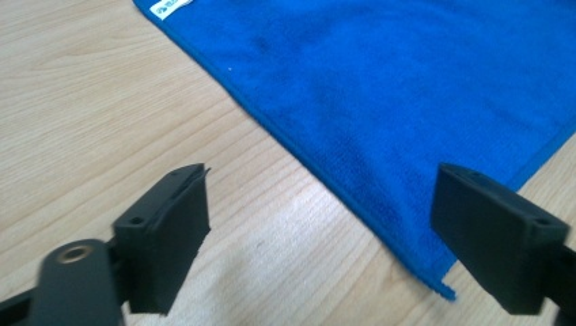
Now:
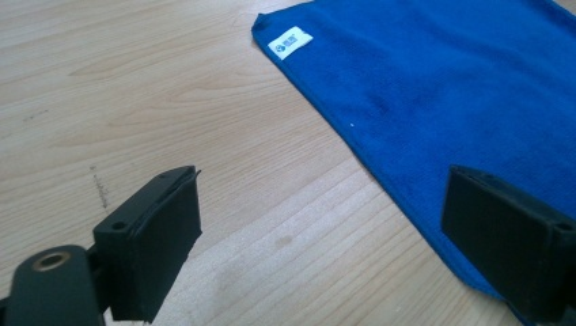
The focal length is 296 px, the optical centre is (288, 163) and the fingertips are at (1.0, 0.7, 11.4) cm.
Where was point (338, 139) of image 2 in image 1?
[214, 84]
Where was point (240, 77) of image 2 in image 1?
[115, 40]
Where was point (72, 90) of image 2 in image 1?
out of view
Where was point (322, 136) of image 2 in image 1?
[196, 83]
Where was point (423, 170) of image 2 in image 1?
[304, 99]
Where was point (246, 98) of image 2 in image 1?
[118, 58]
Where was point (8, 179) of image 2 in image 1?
out of view
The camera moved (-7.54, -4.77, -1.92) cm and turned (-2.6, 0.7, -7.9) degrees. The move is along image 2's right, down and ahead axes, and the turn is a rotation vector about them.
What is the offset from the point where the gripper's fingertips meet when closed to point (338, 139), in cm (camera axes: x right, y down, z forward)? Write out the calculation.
Same point in image 1: (214, 84)
Lens distortion: small
Without the rotation = (214, 84) rotated by (2.6, -0.7, 7.9) degrees = (222, 59)
Disparity in x = 222 - 338 = -116 px
Pixels from centre = 222 - 288 = -66 px
Depth = (focal length * move right - pixels from centre * move ahead) / disparity = (296 * (-7.54) - (-66) * (-1.92)) / (-116) = (-2231.84 - 126.72) / (-116) = -2358.56 / (-116) = 20.3 cm
Right of the camera = (x - centre x) * depth / focal length = (338 - 288) * 20.3 / 296 = 3.4 cm
Down from the camera = (y - centre y) * depth / focal length = (139 - 163) * 20.3 / 296 = -1.6 cm
From the fingertips = (right, down, depth) - fingertips = (3.4, -1.6, 20.3) - (1.0, 0.7, 11.4) = (2.4, -2.3, 8.9) cm
Between the fingers? no
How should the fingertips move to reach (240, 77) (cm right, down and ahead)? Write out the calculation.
Same point in image 1: (115, 40)
Lens distortion: small
Without the rotation = (115, 40) rotated by (2.6, -0.7, 7.9) degrees = (126, -1)
Disparity in x = 126 - 240 = -114 px
Pixels from centre = 126 - 288 = -162 px
Depth = (focal length * move right - pixels from centre * move ahead) / disparity = (296 * (-7.54) - (-162) * (-1.92)) / (-114) = (-2231.84 - 311.04) / (-114) = -2542.88 / (-114) = 22.3 cm
Right of the camera = (x - centre x) * depth / focal length = (240 - 288) * 22.3 / 296 = -3.6 cm
Down from the camera = (y - centre y) * depth / focal length = (77 - 163) * 22.3 / 296 = -6.5 cm
From the fingertips = (right, down, depth) - fingertips = (-3.6, -6.5, 22.3) - (1.0, 0.7, 11.4) = (-4.6, -7.2, 10.9) cm
Between the fingers? no
